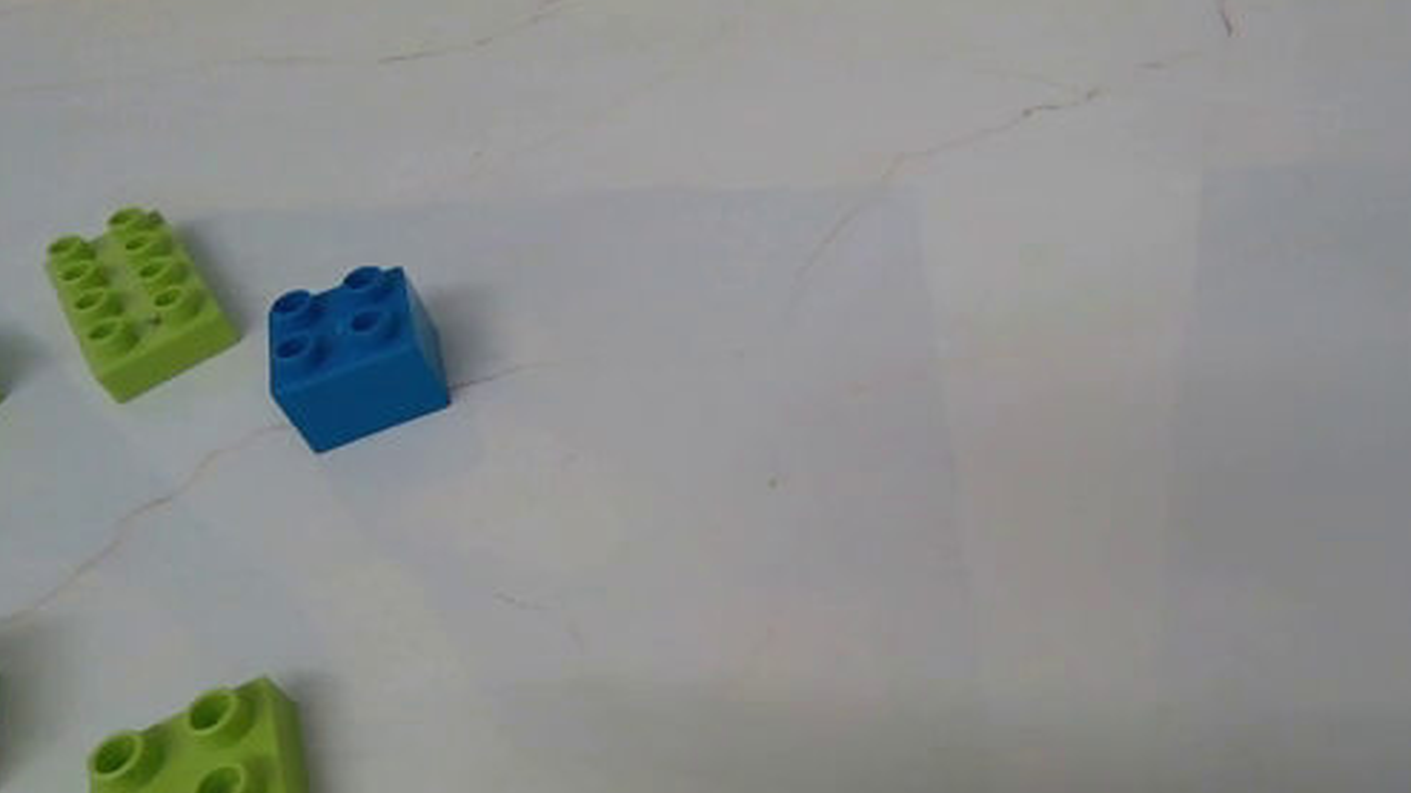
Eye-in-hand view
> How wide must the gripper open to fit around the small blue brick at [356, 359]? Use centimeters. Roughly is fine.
4 centimetres.
